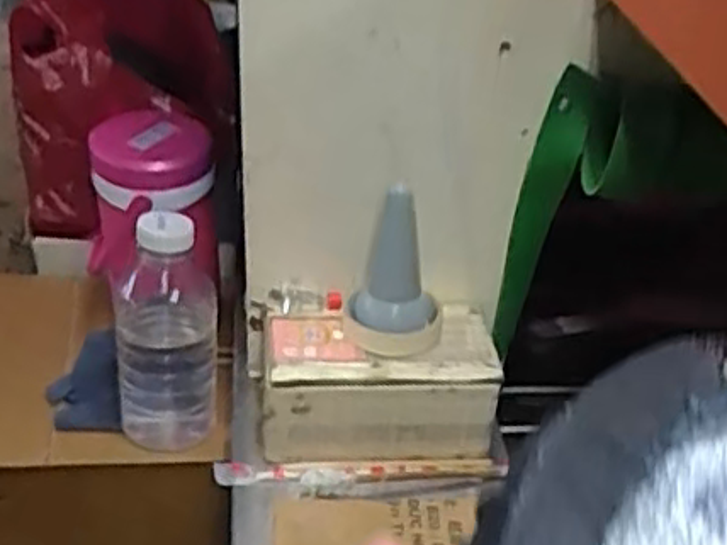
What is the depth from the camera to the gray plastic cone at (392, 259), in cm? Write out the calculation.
Edges: (412, 192), (366, 328)
Physical span across the line of sight: about 11.6 cm
Span in the image = sqrt((412 - 366)^2 + (328 - 192)^2) = 144 px
Focal length: about 980 px
Depth = focal length * physical span / span in the image = 980 * 11.6 / 144 = 78.9 cm
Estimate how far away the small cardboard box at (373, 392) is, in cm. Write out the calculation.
Edges: (261, 383), (503, 377)
Physical span across the line of sight: about 20.7 cm
Span in the image = sqrt((503 - 261)^2 + (383 - 377)^2) = 242 px
Depth = focal length * physical span / span in the image = 980 * 20.7 / 242 = 83.8 cm
